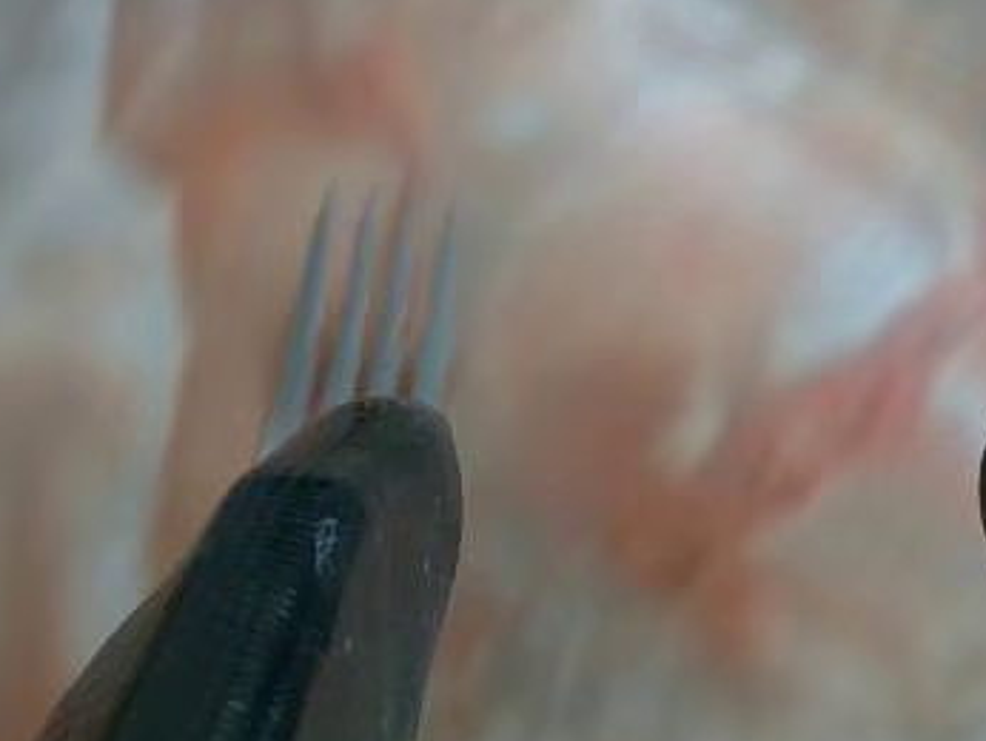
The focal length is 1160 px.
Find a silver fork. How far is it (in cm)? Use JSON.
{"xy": [388, 366], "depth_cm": 17.4}
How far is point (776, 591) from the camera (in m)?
0.157
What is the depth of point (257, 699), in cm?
5.9
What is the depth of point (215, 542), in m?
0.070
